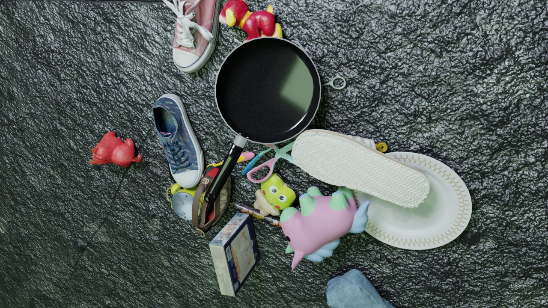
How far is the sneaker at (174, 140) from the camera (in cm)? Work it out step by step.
Edges: (163, 94), (195, 186)
True span across the line of sight ≈ 22.8 cm
Span in pixels = √((195 - 163)² + (186 - 94)²) = 97 px
Focal length ≈ 390 px
Distance from the camera = focal length × true span / span in pixels = 390 × 22.8 / 97 = 91.7 cm
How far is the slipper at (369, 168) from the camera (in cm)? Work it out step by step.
Edges: (293, 145), (429, 190)
True span across the line of sight ≈ 28.2 cm
Span in pixels = √((429 - 293)² + (190 - 145)²) = 143 px
Distance from the camera = focal length × true span / span in pixels = 390 × 28.2 / 143 = 76.9 cm
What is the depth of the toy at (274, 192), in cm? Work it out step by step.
Edges: (260, 214), (290, 187)
True span across the line of sight ≈ 9.4 cm
Span in pixels = √((290 - 260)² + (214 - 187)²) = 40 px
Distance from the camera = focal length × true span / span in pixels = 390 × 9.4 / 40 = 91.7 cm
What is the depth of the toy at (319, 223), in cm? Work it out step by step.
Edges: (292, 260), (369, 202)
True span across the line of sight ≈ 21.0 cm
Span in pixels = √((369 - 292)² + (260 - 202)²) = 96 px
Distance from the camera = focal length × true span / span in pixels = 390 × 21.0 / 96 = 85.3 cm
